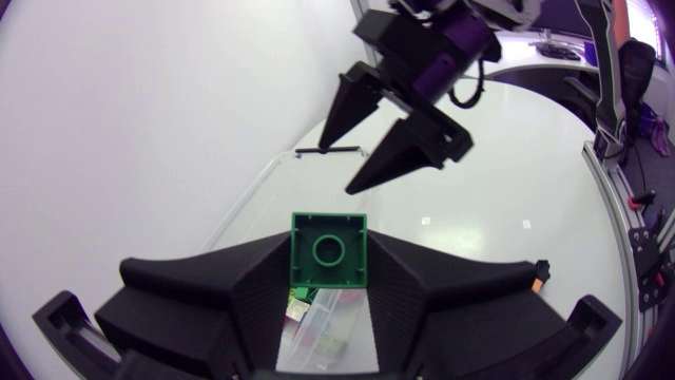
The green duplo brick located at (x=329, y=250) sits 3.9in from the camera.
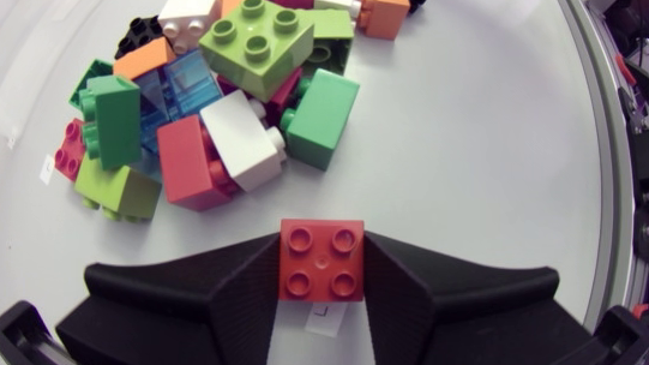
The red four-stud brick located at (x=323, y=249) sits 3.9in from the camera.
